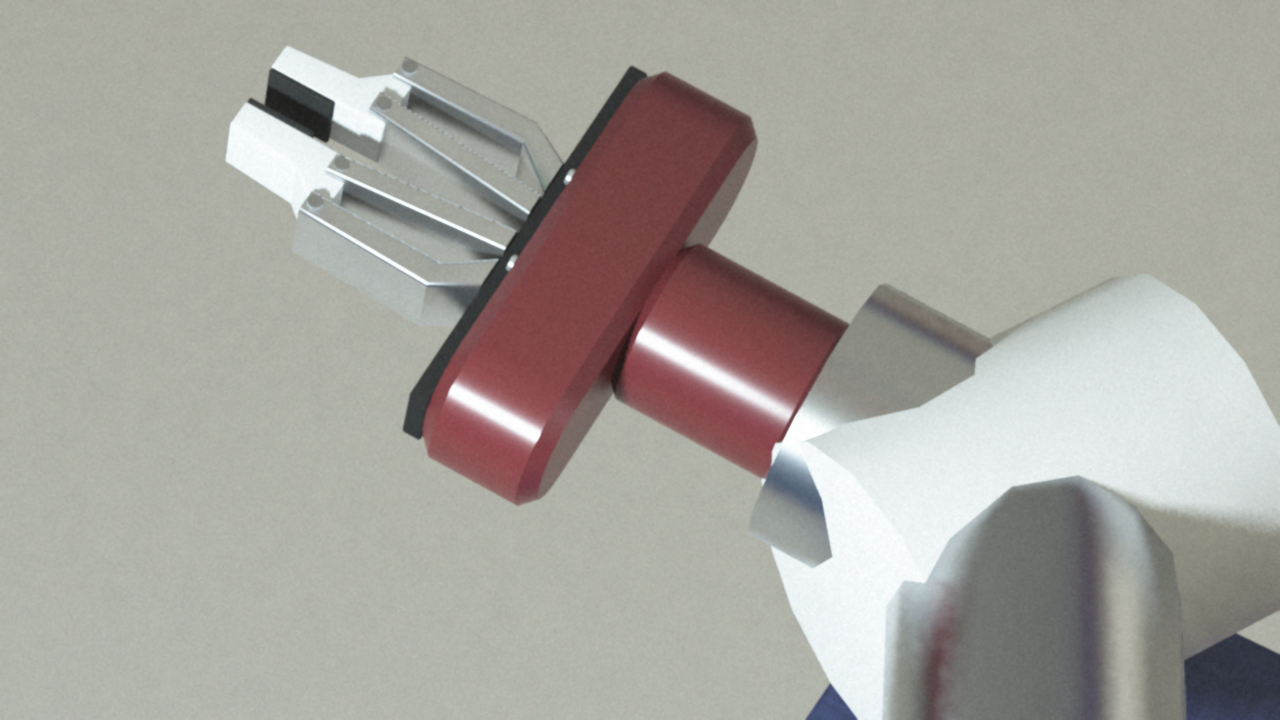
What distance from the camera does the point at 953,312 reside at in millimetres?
2756

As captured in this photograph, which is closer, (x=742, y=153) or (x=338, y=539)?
(x=742, y=153)

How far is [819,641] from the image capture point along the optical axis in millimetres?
1563

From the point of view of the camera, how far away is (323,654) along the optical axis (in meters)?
2.622

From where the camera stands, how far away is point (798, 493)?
1516mm

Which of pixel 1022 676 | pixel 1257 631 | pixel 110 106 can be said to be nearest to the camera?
pixel 1022 676

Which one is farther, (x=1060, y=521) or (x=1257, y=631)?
(x=1257, y=631)

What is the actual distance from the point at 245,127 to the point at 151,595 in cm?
110.4

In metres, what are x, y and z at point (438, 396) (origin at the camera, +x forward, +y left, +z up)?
(1.519, 0.056, -0.010)

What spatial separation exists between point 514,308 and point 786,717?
1.104 m

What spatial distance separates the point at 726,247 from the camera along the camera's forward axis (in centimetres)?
277.7

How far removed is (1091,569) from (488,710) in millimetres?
1169

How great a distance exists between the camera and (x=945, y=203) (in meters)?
2.798

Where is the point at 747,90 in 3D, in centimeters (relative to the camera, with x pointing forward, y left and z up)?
(284.0, -5.6, 14.0)

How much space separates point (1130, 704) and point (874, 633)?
0.125 meters

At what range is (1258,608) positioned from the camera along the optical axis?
5.044 feet

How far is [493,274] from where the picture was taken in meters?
1.545

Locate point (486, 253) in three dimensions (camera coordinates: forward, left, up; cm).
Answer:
(155.2, 4.4, 3.0)

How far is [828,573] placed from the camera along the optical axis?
5.032 ft

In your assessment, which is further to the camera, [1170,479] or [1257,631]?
[1257,631]

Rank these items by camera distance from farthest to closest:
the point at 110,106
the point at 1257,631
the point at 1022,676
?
the point at 110,106 → the point at 1257,631 → the point at 1022,676

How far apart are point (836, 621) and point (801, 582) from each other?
18 millimetres

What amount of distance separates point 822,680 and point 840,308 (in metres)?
0.226
